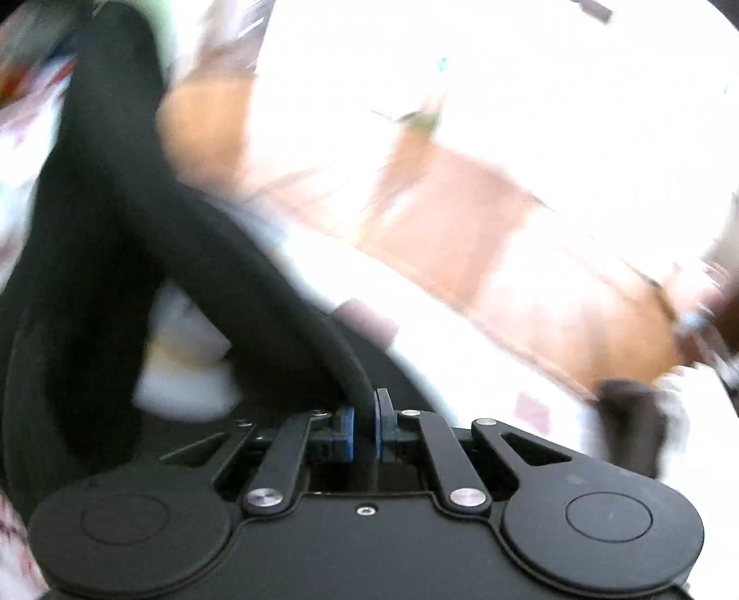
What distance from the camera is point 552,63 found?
87.4cm

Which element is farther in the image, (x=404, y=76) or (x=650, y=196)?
(x=404, y=76)

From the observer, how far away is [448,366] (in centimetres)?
42.5

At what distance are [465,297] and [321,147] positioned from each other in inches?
22.95

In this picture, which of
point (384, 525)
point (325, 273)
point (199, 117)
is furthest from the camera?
point (199, 117)

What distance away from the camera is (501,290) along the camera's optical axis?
25.04 inches

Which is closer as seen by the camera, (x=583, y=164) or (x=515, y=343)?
(x=515, y=343)

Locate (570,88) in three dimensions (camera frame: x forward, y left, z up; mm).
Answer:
(895, -758, 831)

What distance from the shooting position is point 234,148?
71.0 centimetres

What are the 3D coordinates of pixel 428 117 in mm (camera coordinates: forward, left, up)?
(1309, -276, 856)

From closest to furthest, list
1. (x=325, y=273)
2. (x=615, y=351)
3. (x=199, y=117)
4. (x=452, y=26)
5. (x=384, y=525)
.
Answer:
(x=384, y=525), (x=325, y=273), (x=615, y=351), (x=199, y=117), (x=452, y=26)

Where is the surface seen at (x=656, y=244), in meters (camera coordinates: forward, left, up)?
(1.012, -1.191, 0.285)

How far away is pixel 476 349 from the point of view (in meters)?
0.47

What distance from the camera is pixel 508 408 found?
15.85 inches

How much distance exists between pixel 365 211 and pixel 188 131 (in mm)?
537

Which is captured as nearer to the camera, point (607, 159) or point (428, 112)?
point (607, 159)

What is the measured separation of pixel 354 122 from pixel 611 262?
1.15 meters

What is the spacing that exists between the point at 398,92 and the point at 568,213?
89.4cm

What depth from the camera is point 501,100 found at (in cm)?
106.2

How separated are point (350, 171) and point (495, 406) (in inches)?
25.33

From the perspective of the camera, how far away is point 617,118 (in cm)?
85.8

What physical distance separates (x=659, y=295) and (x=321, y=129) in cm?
150.5

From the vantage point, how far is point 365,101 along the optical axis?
4.585ft
